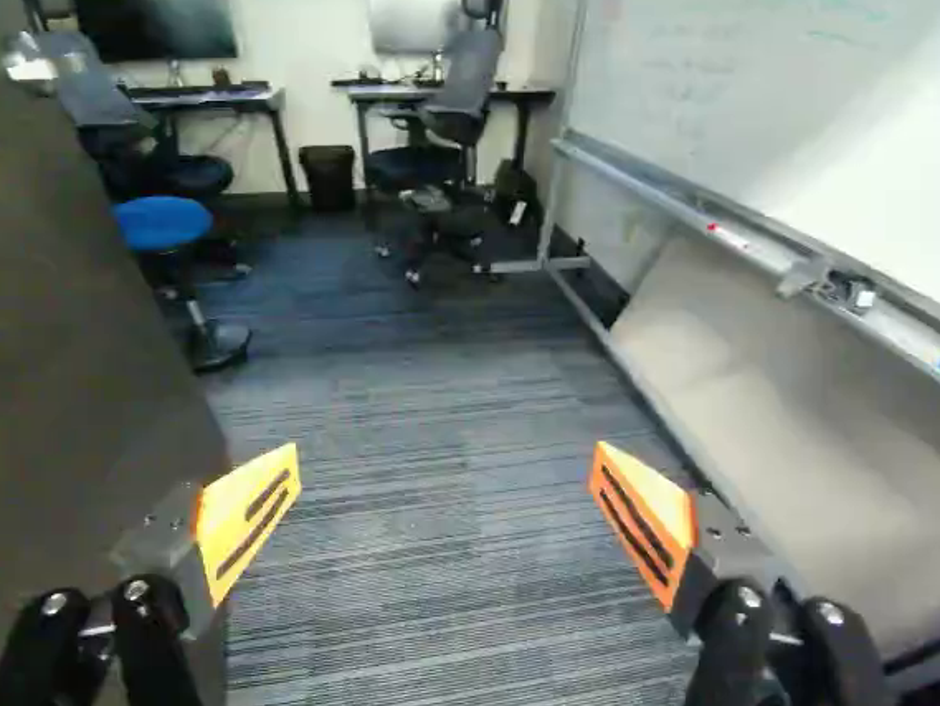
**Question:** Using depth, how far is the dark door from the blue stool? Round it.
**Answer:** Around 0.91 meters, point to point.

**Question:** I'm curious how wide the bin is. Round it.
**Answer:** Probably around 0.31 meters.

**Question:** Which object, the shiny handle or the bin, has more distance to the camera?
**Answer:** That's the bin.

